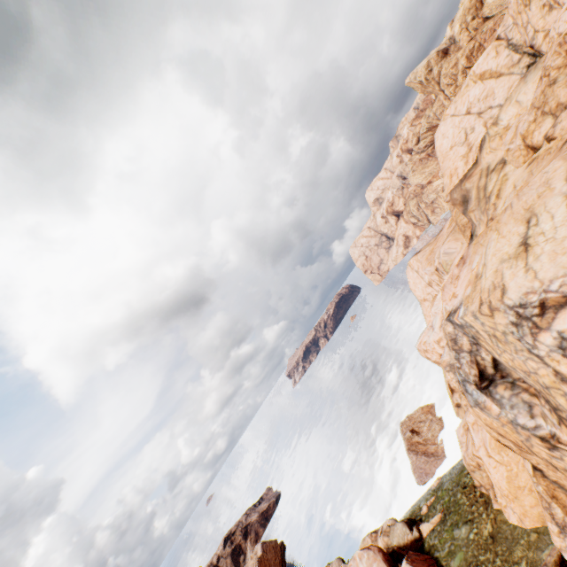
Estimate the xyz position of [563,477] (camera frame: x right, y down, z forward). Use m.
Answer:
(16.20, 11.23, 16.38)

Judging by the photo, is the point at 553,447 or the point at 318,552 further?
the point at 318,552

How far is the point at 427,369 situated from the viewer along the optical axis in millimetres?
61531

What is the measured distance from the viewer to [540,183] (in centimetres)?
1062

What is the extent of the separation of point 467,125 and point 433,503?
152 ft

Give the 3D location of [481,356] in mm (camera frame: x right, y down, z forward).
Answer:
(10078, 3720, 14430)

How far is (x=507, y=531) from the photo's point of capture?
24.1 metres

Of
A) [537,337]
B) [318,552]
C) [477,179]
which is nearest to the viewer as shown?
[537,337]

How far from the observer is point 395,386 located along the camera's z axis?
70375mm

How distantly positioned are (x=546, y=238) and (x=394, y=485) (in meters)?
53.3

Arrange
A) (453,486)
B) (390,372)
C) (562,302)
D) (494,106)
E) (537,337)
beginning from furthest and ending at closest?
(390,372) → (453,486) → (494,106) → (537,337) → (562,302)

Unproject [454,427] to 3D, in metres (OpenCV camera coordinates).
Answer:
(26.44, 22.20, 43.72)

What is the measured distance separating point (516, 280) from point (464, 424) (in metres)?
29.8

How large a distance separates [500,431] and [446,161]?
29.4 m

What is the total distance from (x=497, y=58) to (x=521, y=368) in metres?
30.7

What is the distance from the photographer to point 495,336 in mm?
11773

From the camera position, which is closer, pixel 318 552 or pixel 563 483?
pixel 563 483

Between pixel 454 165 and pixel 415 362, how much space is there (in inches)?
1969

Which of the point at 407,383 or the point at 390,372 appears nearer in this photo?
the point at 407,383

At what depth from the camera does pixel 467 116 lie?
31359mm

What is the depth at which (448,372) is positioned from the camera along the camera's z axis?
18.6 m

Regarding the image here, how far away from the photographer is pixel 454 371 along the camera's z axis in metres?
18.1

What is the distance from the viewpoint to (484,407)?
1447 centimetres
